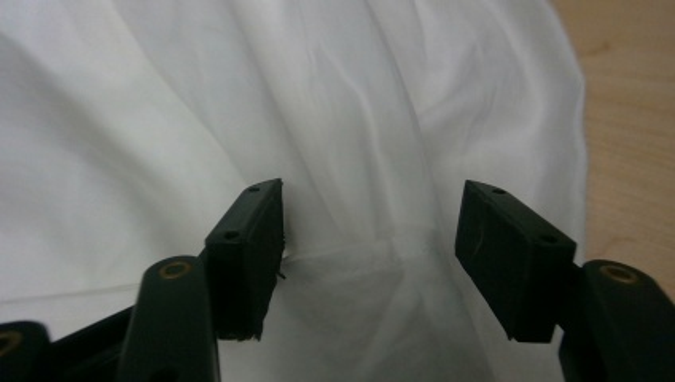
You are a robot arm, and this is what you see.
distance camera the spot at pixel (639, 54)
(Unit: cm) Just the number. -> 15.6
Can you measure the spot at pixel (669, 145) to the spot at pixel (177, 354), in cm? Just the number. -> 19.1
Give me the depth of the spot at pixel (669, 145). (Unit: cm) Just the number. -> 14.2
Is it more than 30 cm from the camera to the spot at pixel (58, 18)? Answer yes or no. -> no
